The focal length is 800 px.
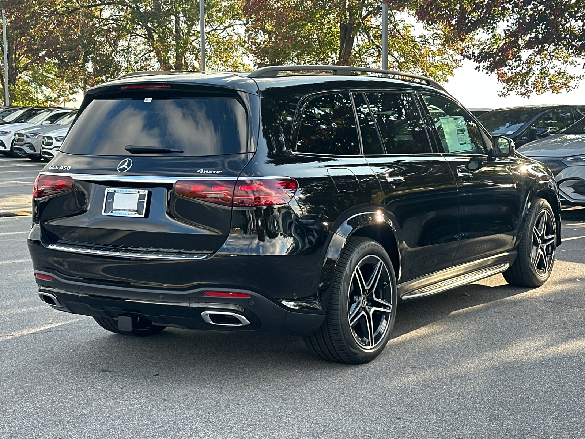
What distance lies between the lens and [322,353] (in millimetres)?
4867

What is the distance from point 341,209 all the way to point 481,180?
1969 mm

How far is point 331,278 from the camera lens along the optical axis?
4.62 metres

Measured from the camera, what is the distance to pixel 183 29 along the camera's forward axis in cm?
3941

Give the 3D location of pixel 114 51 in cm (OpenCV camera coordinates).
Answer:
(-878, -829, 3975)

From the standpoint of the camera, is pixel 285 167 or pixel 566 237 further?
pixel 566 237

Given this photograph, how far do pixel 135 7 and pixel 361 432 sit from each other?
36.9 meters

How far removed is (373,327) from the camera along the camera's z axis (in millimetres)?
5074

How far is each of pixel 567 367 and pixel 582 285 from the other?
262 cm

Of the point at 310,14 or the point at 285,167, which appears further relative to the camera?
the point at 310,14

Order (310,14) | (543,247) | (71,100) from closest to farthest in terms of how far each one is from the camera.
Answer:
(543,247), (310,14), (71,100)

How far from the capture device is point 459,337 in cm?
553

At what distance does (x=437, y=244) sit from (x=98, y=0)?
3853cm

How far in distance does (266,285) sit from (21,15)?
146 feet

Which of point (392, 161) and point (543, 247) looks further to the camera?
point (543, 247)

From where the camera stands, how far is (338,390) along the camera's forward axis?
445 centimetres

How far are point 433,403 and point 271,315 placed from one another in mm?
979

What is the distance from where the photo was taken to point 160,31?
3878 cm

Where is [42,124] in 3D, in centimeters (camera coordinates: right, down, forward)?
(-874, -332, 2809)

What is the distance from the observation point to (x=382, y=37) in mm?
21922

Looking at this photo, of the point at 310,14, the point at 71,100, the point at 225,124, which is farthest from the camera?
the point at 71,100

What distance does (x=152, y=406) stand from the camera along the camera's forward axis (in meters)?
4.18

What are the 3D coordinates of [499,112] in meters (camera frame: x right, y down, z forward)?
(4.23, -2.19, 16.42)
